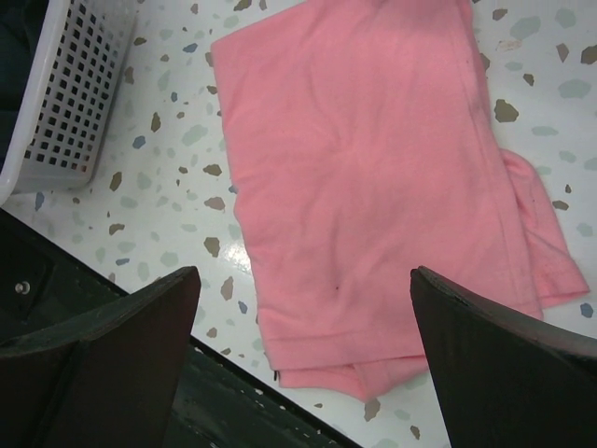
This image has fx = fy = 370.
Question: How much extra depth does the point at (17, 62) have over the point at (166, 323) (m)? Leave out the unit.
Answer: 0.239

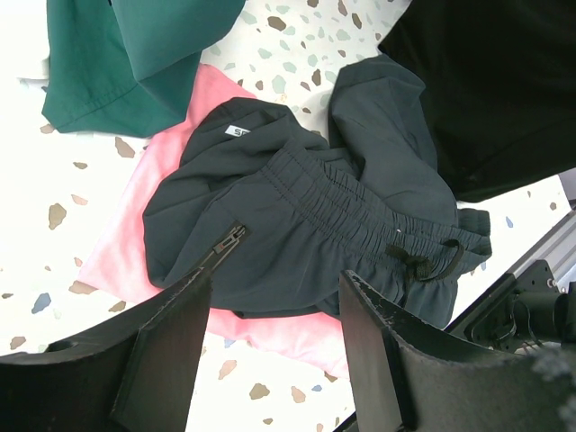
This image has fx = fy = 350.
Question: How much extra depth does the point at (315, 22) have over the point at (115, 63) (m)? Leave out the unit.
Answer: 0.115

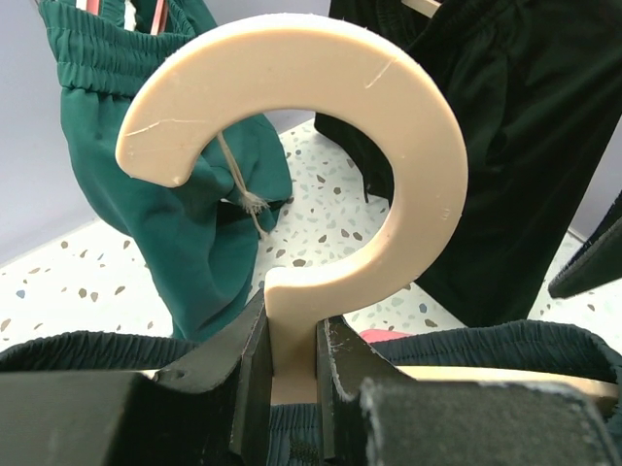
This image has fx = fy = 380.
Question: How much extra depth does the point at (330, 220) have over the point at (380, 101) (m)? Leave out the unit.
Answer: 0.612

